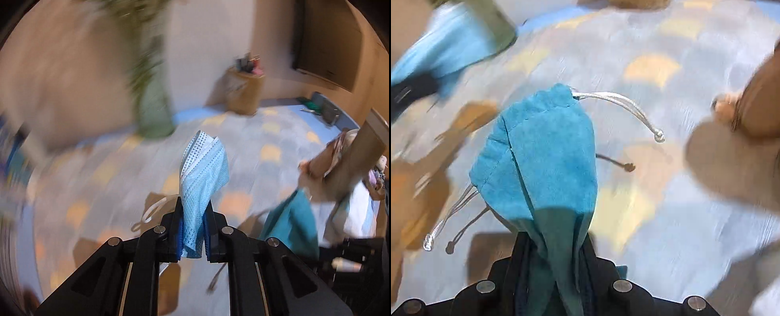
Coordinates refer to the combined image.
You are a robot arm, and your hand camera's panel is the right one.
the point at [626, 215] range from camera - 0.17 m
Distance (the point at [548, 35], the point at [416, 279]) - 0.34 m
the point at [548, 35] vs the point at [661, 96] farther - the point at [548, 35]
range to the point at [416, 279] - 0.17 m
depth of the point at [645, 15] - 0.29 m
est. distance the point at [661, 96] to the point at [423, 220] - 0.27 m
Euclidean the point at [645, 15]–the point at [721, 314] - 0.34 m
